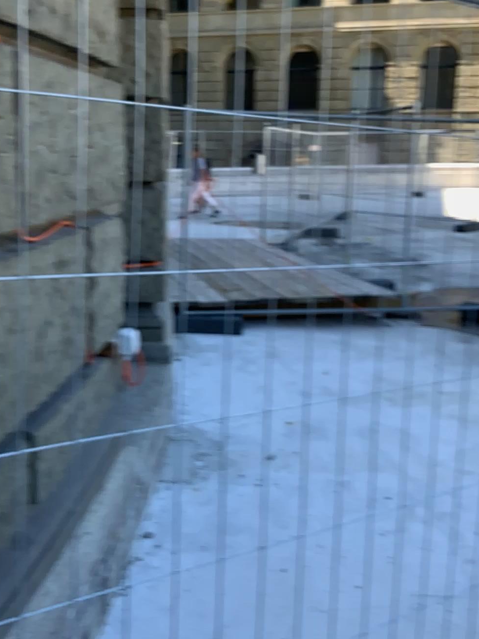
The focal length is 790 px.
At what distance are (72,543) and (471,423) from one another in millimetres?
3004

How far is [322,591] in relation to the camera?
3.10m

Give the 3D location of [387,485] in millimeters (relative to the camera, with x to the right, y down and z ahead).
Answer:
(740, 827, 4012)

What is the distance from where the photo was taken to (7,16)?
6.14ft

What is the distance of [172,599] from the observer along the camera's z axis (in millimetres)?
2946

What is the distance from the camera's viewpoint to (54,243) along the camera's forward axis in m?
2.34

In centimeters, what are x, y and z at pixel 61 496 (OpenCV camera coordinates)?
(-57, 57, 254)

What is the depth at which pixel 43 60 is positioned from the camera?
2.20m

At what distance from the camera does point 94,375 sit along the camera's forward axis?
9.22 feet

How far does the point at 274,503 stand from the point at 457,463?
112 centimetres

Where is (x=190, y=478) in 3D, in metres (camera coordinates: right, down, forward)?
(-0.25, 0.79, 3.97)

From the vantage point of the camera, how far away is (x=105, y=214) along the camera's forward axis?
2881 mm

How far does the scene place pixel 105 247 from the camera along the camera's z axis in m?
2.88

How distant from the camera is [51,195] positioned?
2259 mm
